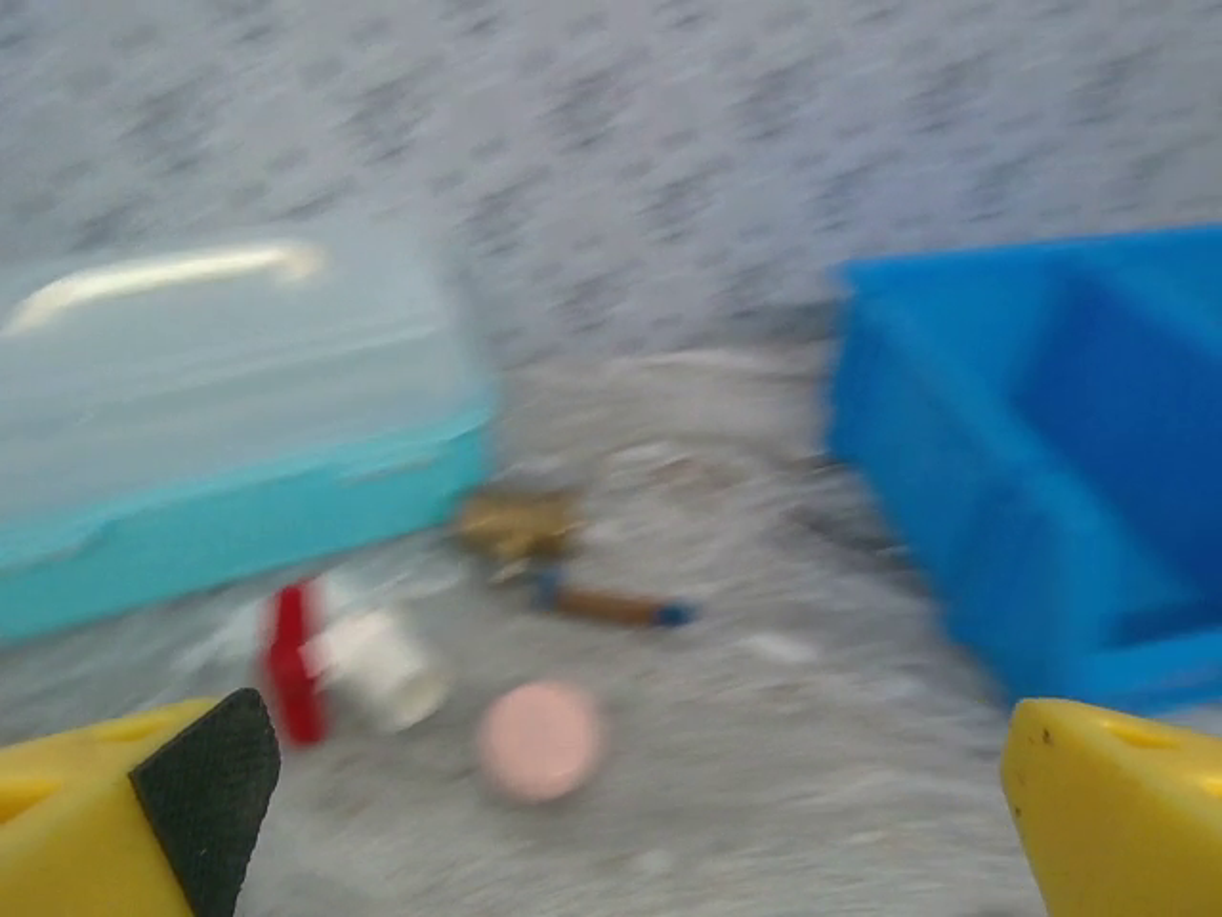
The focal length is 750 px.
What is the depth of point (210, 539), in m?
0.35
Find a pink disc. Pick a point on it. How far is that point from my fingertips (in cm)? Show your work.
Where the fingertips would meet: pixel (630, 741), depth: about 9.3 cm
Pink disc: pixel (541, 740), depth: about 30.1 cm
Ahead = object depth - fingertip depth = 30.1 - 9.3 = 20.8 cm
Right of the fingertips: about -3.3 cm
Down from the fingertips: about 7.8 cm
Distance = sqrt(ahead^2 + right^2 + down^2) = sqrt(20.8^2 + (-3.3)^2 + 7.8^2) = 22.5 cm
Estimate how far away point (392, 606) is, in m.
0.37
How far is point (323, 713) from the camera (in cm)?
31.8
